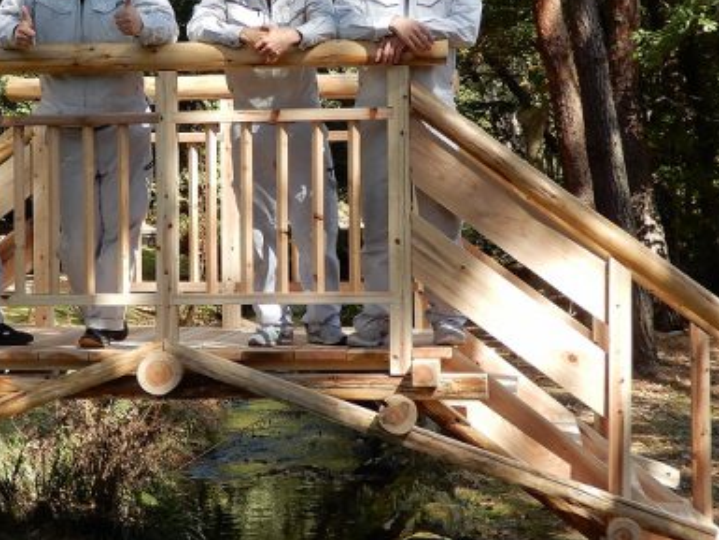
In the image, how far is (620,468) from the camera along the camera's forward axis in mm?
6044

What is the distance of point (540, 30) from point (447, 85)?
822cm

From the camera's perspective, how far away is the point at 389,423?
19.1 feet

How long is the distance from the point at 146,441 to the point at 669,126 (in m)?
14.0

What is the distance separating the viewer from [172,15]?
19.2ft

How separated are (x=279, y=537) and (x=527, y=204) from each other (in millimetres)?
4150

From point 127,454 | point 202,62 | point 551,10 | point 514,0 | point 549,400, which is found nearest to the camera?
point 202,62

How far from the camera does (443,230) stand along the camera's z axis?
6145mm

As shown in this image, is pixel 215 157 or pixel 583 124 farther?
pixel 583 124

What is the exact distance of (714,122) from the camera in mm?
22219

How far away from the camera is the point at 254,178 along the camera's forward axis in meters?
6.33

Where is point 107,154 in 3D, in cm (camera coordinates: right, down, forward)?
(-106, -49, 600)

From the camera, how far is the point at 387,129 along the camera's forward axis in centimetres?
576

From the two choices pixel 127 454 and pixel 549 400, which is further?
pixel 127 454

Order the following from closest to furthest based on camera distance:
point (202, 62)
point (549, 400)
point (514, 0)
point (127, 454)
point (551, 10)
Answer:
point (202, 62), point (549, 400), point (127, 454), point (551, 10), point (514, 0)

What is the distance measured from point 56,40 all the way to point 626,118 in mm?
10793

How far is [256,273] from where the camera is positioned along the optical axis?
647 centimetres

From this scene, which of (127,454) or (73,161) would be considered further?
(127,454)

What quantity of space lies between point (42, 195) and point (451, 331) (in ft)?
6.28

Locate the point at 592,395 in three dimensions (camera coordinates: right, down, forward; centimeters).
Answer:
(93, 50, 596)

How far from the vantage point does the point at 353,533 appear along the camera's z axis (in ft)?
31.3

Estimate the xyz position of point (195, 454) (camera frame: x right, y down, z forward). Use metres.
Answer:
(-1.32, 1.48, 11.60)

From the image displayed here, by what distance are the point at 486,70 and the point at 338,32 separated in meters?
19.4
